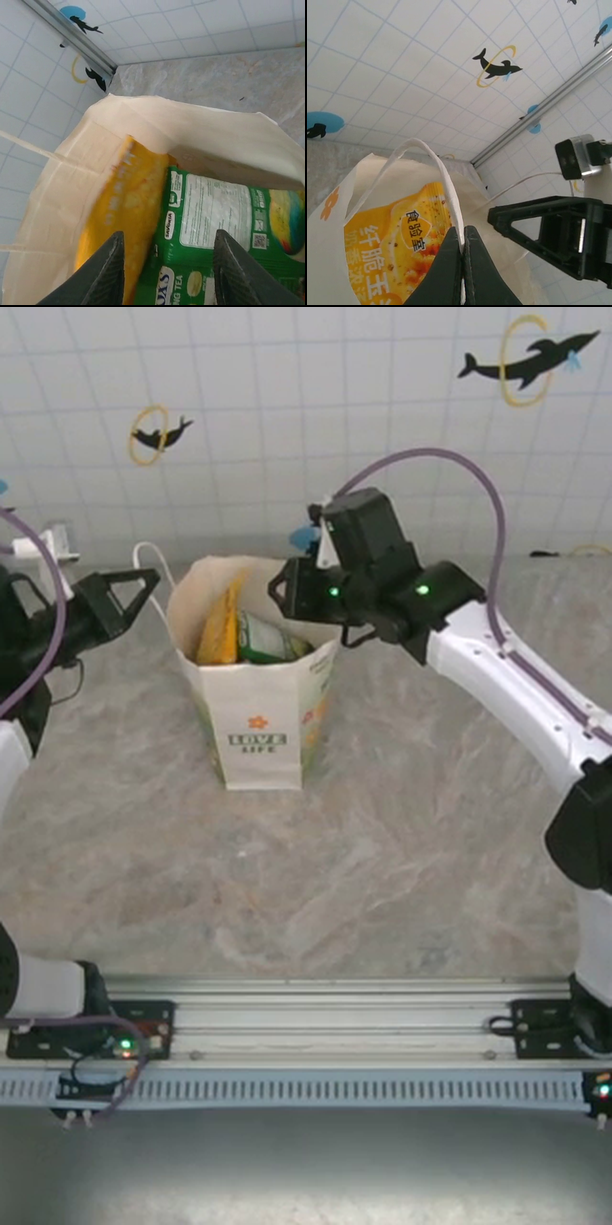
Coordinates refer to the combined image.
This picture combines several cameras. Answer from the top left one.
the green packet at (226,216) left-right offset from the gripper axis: 4.8 centimetres right
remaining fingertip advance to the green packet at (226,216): 9.1 centimetres
